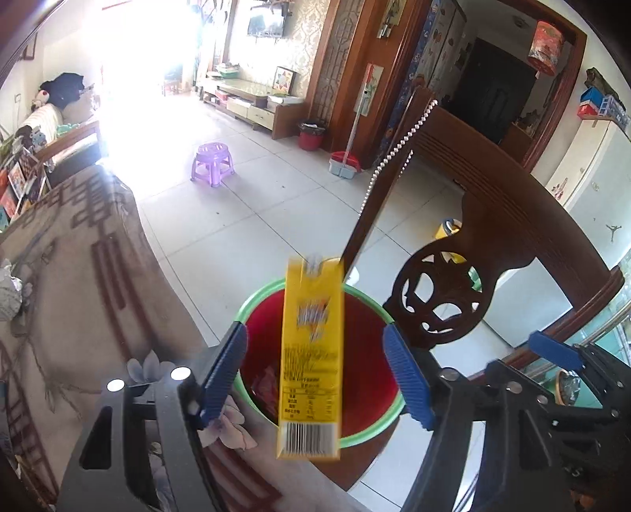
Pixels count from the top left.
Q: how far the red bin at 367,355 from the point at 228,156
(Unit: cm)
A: 157.3 centimeters
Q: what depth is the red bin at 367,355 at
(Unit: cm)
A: 39.4 centimeters
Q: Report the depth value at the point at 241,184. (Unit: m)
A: 1.554 meters
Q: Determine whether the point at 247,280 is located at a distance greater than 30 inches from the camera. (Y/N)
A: Y
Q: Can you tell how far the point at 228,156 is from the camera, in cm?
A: 147.5 centimeters
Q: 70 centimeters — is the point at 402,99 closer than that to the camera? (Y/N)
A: N
